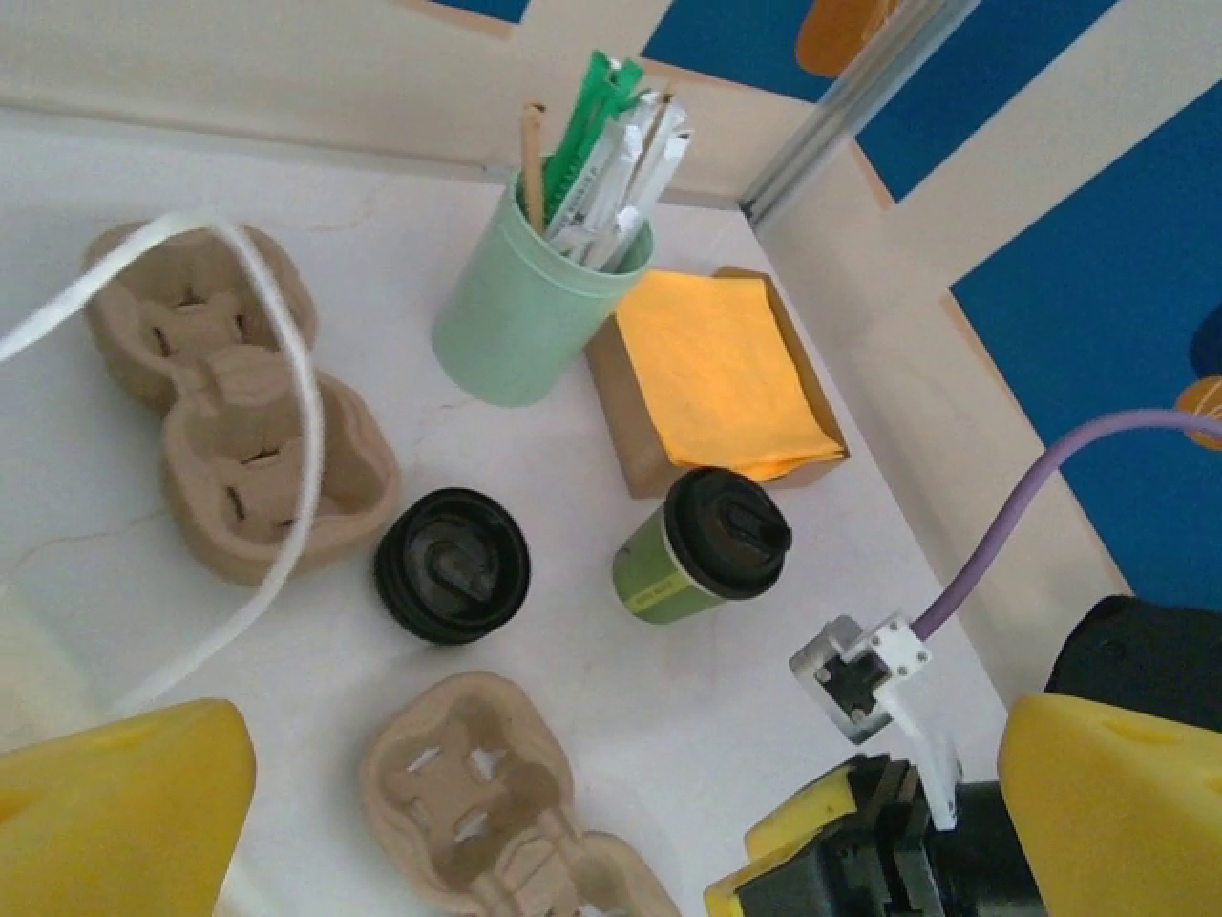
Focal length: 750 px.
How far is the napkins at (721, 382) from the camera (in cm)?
67.4
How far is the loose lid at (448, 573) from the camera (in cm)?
45.7
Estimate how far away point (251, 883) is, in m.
0.36
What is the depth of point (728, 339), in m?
0.69
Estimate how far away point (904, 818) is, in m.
0.27
